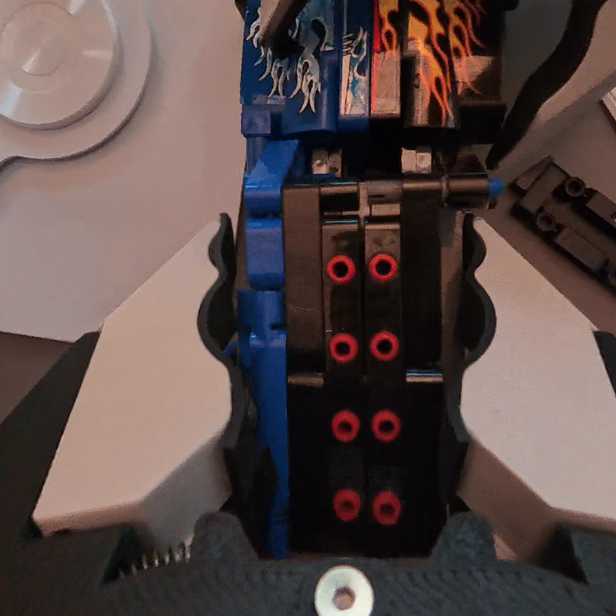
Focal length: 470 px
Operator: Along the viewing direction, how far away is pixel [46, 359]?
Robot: 208mm
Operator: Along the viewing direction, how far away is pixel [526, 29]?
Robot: 165mm
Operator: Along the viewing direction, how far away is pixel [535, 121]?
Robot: 110mm
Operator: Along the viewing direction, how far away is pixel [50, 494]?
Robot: 69mm
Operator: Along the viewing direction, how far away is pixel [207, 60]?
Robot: 185mm
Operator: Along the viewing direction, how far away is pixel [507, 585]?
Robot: 51mm
